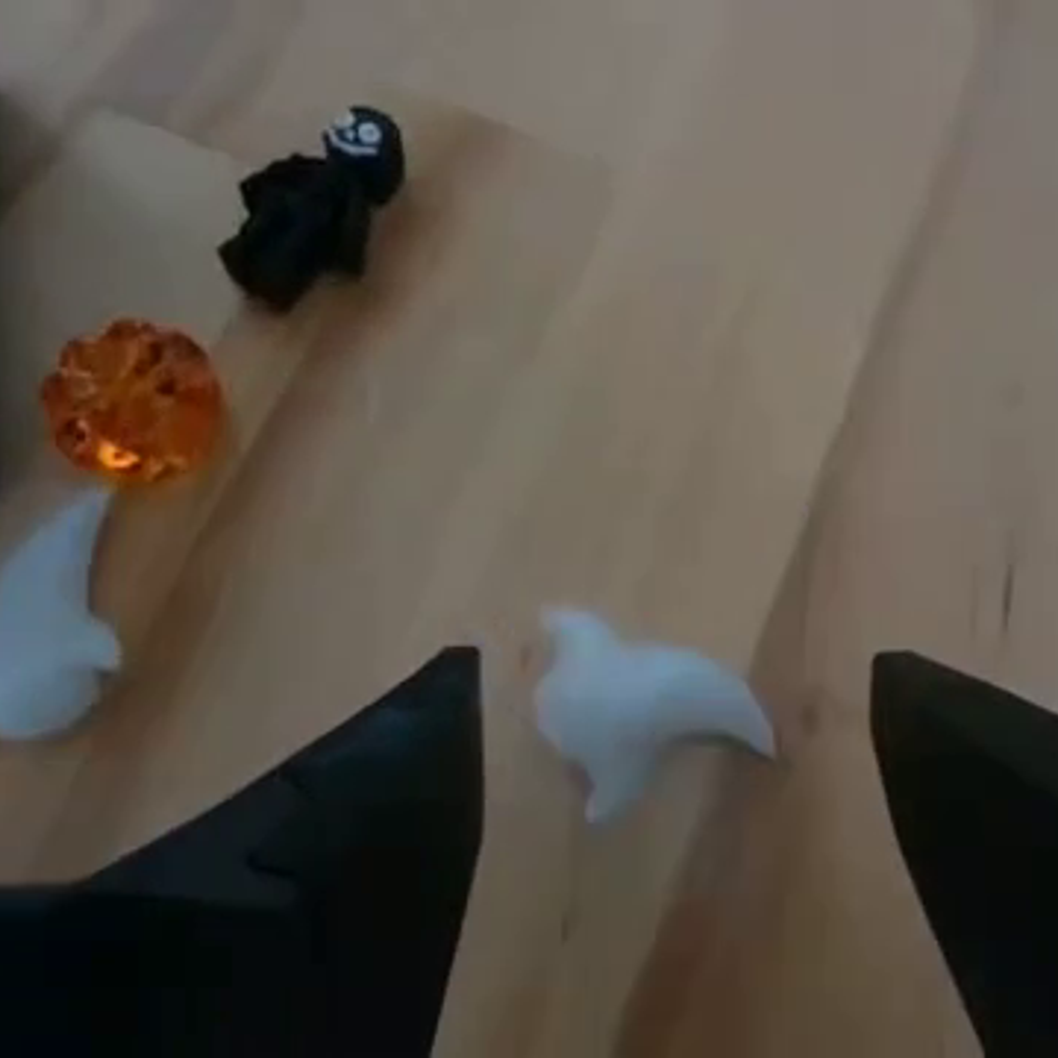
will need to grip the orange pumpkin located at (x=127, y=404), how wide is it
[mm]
Around 23 millimeters, I'd say.
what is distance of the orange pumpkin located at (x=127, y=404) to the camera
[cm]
Its depth is about 13.2 centimeters.
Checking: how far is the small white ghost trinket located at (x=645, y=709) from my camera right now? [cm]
I'd estimate 12.9 centimeters.
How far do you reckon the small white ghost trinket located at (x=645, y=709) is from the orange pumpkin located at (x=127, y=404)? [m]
I'd say 0.084 meters.
